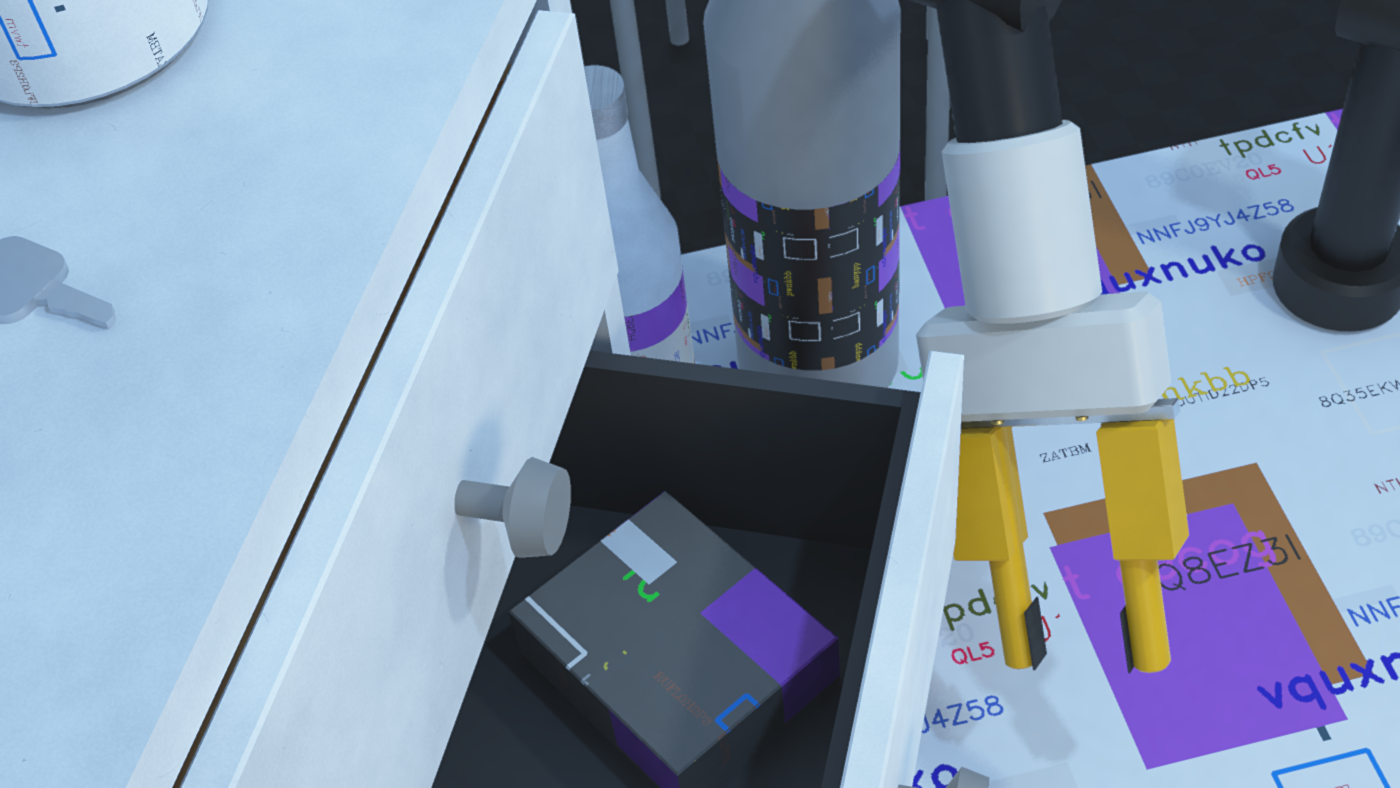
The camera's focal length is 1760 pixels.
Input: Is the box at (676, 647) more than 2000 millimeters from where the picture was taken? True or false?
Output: False.
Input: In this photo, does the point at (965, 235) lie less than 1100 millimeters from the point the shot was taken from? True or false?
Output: True.
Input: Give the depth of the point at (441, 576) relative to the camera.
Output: Around 480 millimeters.
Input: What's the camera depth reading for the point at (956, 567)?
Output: Around 870 millimeters.
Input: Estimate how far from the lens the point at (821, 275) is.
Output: Around 853 millimeters.
